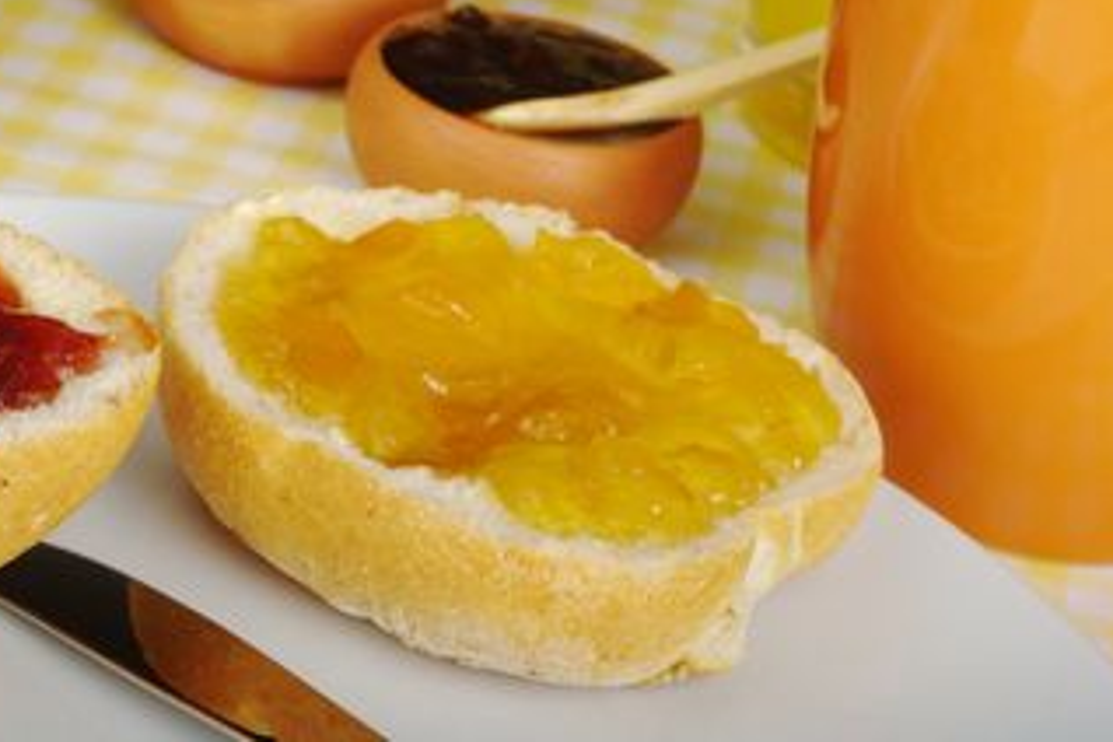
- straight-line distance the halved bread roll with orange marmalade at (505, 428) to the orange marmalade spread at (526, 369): 1.5 centimeters.
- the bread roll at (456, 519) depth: 56.5 centimeters.
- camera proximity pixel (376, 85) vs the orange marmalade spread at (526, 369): The orange marmalade spread at (526, 369).
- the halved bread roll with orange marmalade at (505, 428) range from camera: 58.0 centimeters.
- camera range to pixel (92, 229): 65.3 centimeters.
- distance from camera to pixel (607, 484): 57.1 centimeters.
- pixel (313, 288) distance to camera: 61.5 centimeters.
